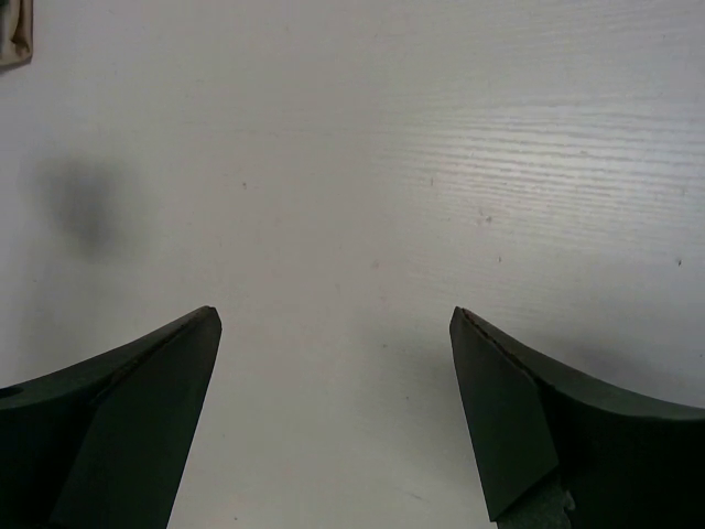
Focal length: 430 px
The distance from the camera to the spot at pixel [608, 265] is 21.3 cm.
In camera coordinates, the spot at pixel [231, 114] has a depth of 33.7 cm.
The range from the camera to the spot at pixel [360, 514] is 29.4 cm.
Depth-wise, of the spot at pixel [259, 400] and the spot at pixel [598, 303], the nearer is the spot at pixel [598, 303].
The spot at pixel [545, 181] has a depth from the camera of 22.5 cm.
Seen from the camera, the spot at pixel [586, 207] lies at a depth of 21.6 cm.
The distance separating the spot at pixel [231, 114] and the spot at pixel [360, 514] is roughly 31.0 cm.
